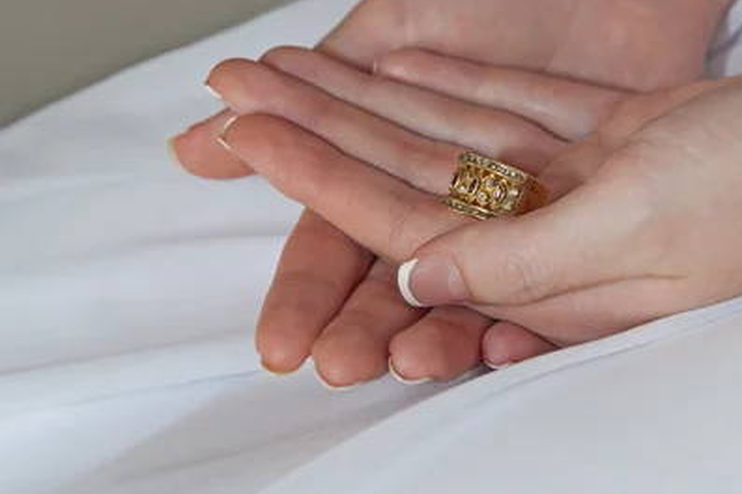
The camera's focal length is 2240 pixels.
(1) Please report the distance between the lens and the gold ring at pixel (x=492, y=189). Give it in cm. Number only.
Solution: 48.3
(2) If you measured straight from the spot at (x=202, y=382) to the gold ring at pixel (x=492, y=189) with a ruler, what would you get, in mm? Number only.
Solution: 75
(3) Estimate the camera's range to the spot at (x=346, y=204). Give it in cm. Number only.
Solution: 48.8
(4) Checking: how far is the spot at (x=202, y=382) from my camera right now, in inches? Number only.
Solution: 18.1
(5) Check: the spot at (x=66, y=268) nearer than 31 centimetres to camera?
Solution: no
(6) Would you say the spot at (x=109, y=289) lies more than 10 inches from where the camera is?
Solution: yes
